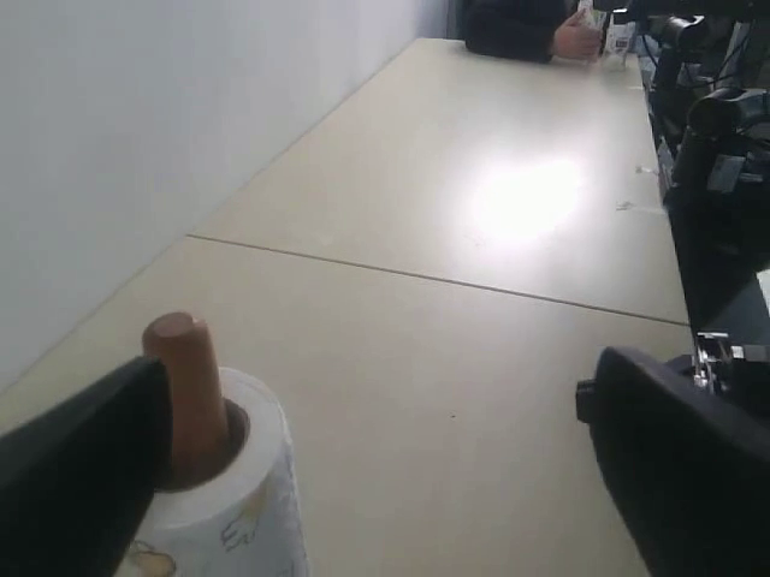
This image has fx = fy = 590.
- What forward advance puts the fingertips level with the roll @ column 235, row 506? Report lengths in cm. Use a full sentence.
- In the pointing direction, the distance still to close between the jaws and the roll @ column 235, row 506 is 7.1 cm.
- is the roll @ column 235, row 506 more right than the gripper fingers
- no
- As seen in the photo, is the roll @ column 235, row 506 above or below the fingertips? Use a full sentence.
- In the photo, the roll @ column 235, row 506 is below the fingertips.
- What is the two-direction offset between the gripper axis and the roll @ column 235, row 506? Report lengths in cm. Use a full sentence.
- The alignment correction needed for the roll @ column 235, row 506 in the gripper's frame is 5.5 cm to the left and 8.8 cm down.
